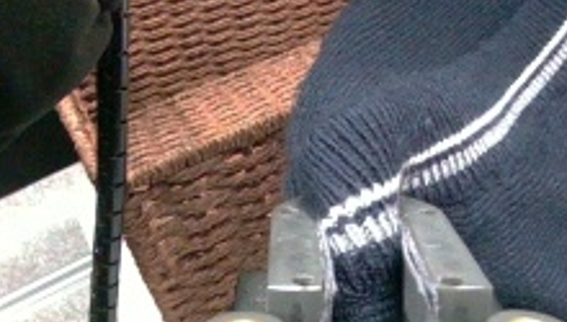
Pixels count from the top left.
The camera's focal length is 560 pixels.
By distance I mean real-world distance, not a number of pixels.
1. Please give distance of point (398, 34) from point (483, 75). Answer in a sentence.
The real-world distance between point (398, 34) and point (483, 75) is approximately 23 mm.
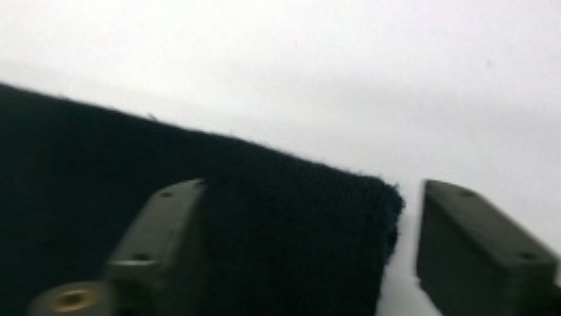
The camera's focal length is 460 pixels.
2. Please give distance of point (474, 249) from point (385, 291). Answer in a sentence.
The real-world distance between point (474, 249) and point (385, 291) is approximately 34 mm.
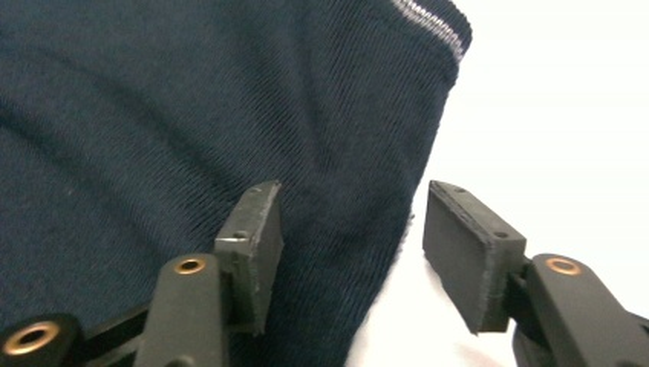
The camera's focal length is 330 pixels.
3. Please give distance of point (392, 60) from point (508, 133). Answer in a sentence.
The real-world distance between point (392, 60) and point (508, 133) is approximately 58 mm.
